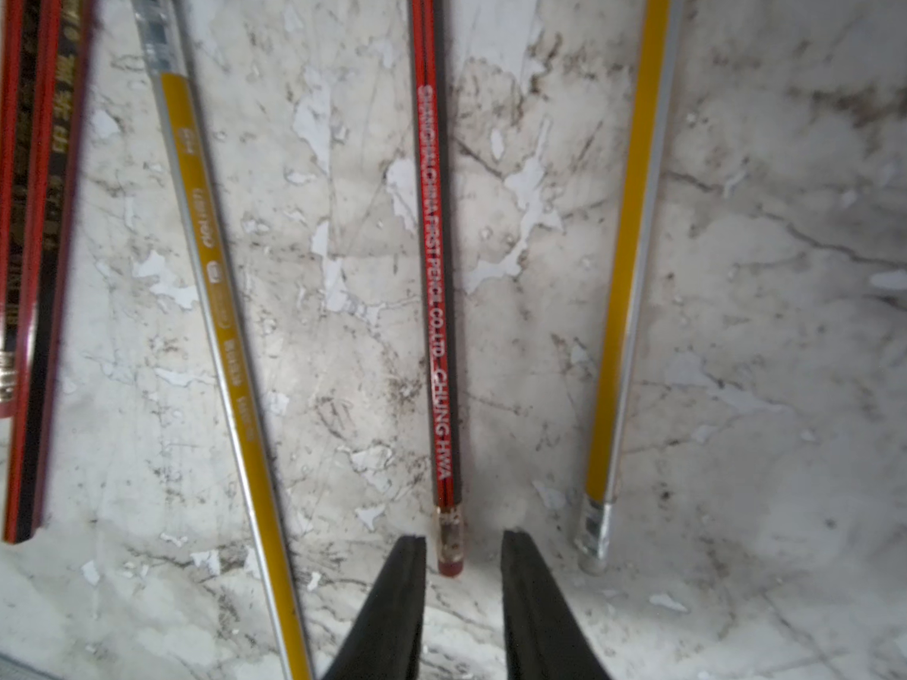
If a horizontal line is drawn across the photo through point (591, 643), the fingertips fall above it.
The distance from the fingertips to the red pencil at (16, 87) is 14.2 centimeters.
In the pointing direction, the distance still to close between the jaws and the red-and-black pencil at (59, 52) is 4.1 centimeters.
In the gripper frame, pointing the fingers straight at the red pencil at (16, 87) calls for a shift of 9.9 centimeters to the left and 9.4 centimeters up.
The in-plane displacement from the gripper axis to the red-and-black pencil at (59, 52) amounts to 8.7 centimeters to the left and 10.0 centimeters up.
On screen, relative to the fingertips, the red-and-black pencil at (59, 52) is higher.
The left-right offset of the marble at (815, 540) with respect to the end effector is 8.6 centimeters to the right.
